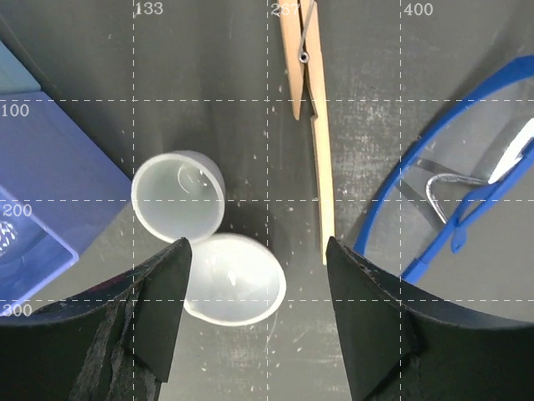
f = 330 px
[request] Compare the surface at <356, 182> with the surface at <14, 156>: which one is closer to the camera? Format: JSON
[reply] {"estimate": "surface at <14, 156>"}
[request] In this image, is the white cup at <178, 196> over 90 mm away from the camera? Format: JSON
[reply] {"estimate": true}
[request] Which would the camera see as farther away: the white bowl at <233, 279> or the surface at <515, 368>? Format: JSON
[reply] {"estimate": "white bowl at <233, 279>"}
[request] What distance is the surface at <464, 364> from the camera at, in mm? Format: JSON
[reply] {"estimate_mm": 52}
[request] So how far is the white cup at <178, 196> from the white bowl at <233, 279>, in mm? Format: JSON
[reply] {"estimate_mm": 61}
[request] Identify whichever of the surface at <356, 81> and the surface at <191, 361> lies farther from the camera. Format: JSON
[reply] {"estimate": "surface at <191, 361>"}
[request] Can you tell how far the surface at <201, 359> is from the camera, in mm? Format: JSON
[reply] {"estimate_mm": 246}
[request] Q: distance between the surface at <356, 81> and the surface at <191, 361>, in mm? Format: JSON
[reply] {"estimate_mm": 225}
